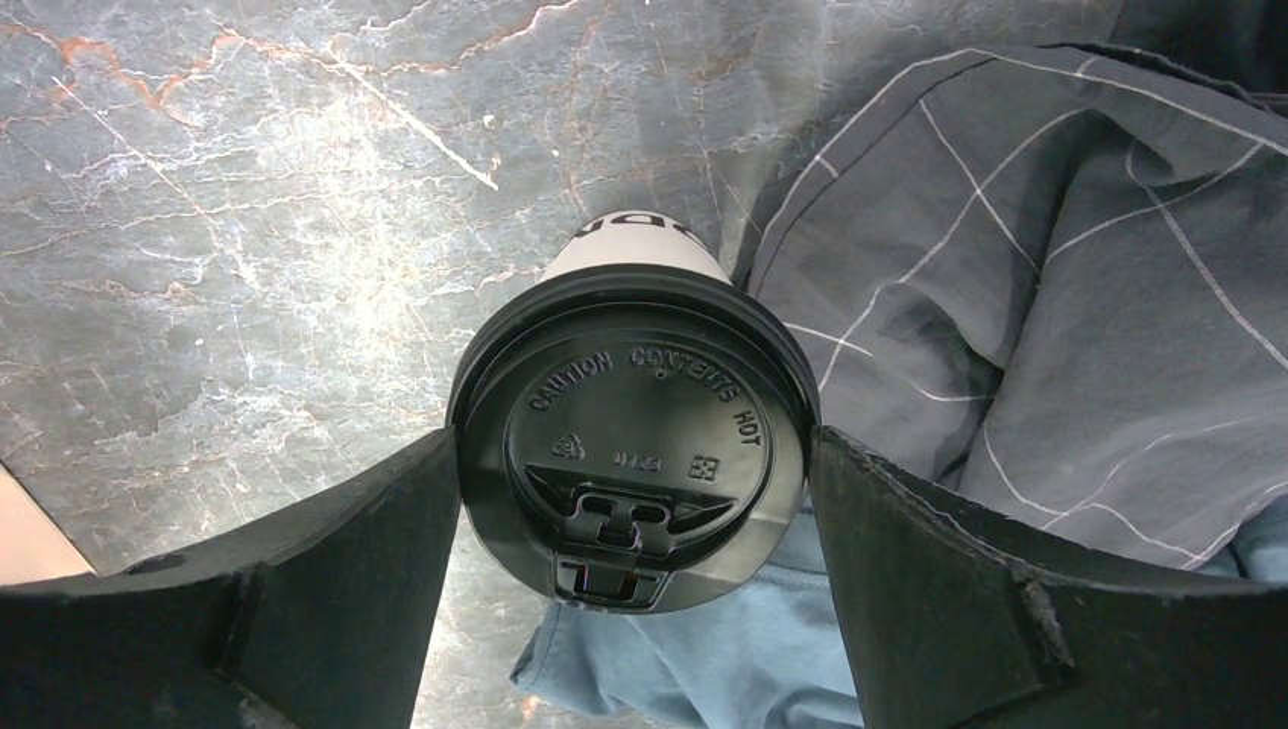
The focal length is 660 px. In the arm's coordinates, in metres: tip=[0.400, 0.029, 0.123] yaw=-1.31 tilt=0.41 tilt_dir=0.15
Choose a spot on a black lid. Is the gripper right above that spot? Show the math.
Black lid: pixel (632, 409)
Where the gripper would land: (633, 440)
Gap right in the picture ≈ 0.000 m
Gap up in the picture ≈ 0.010 m
Picture right, in the arm's axes = (cos(yaw), sin(yaw)) = (cos(-1.31), sin(-1.31)) = (0.258, -0.966)
Picture up, in the arm's axes = (-sin(yaw), cos(yaw)) = (0.966, 0.258)
Move = gap right · picture right + gap up · picture up = 0.000 · (0.258, -0.966) + 0.010 · (0.966, 0.258) = (0.010, 0.003) m
New position = tip + move = (0.400, 0.029) + (0.010, 0.003) = (0.410, 0.032) m
Distance to move = √(0.010² + 0.003²) = 0.010 m
Lined up (within 0.02 m)? 0.010 < 0.02, so yes
